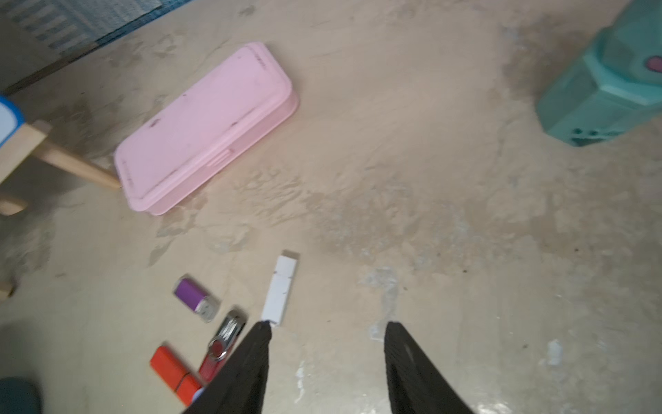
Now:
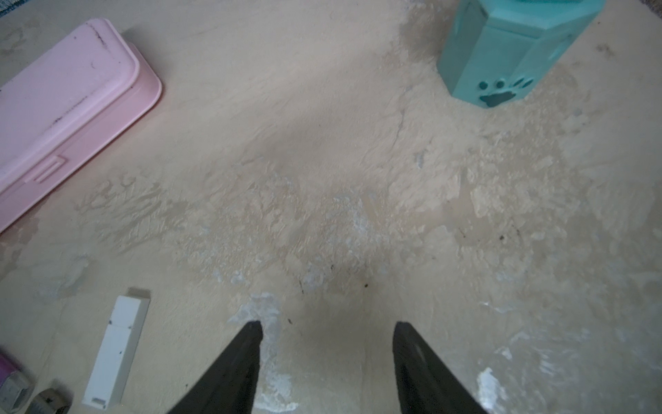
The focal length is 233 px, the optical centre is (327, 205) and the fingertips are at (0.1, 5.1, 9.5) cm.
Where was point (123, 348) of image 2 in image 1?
[285, 291]
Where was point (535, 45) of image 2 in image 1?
[632, 112]
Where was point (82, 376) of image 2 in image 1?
[253, 305]
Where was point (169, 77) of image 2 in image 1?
[301, 91]
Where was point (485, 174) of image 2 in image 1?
[568, 200]
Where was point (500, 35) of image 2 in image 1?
[605, 102]
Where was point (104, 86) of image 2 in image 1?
[267, 100]
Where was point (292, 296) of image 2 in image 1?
[407, 271]
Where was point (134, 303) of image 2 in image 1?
[291, 261]
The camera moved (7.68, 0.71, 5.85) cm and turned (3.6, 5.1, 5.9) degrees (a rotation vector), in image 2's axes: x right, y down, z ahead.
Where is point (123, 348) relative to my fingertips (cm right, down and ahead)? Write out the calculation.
In image 1: (285, 291)
Lens distortion: small
With the camera's turn undone = (285, 291) rotated by (-3.6, -5.1, -5.9) degrees = (272, 315)
Parallax in x = 272 - 123 = 149 px
Pixels from centre = 272 - 327 = -55 px
Depth = (focal length * move right - pixels from centre * move ahead) / parallax = (233 * 7.68 - (-55) * 5.85) / 149 = (1789.44 - (-321.75)) / 149 = 2111.19 / 149 = 14.2 cm
Right of the camera ~ -12.5 cm
Down from the camera ~ 8.2 cm
Offset = (right, down, depth) - fingertips = (-12.5, 8.2, 14.2) - (0.1, 5.1, 9.5) = (-12.6, 3.1, 4.7) cm
If I closed now, would that point be between the fingertips? no
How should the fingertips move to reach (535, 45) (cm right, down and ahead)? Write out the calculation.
In image 1: (632, 112)
Lens distortion: small
With the camera's turn undone = (632, 112) rotated by (-3.6, -5.1, -5.9) degrees = (567, 111)
Parallax in y = 111 - 45 = 66 px
Pixels from centre = 111 - 205 = -94 px
Depth = (focal length * move down - pixels from centre * move ahead) / parallax = (233 * 0.71 - (-94) * 5.85) / 66 = (165.43 - (-549.9)) / 66 = 715.33 / 66 = 10.8 cm
Right of the camera ~ 9.7 cm
Down from the camera ~ -6.9 cm
Offset = (right, down, depth) - fingertips = (9.7, -6.9, 10.8) - (0.1, 5.1, 9.5) = (9.6, -12.0, 1.3) cm
If I closed now, would that point be between the fingertips? no
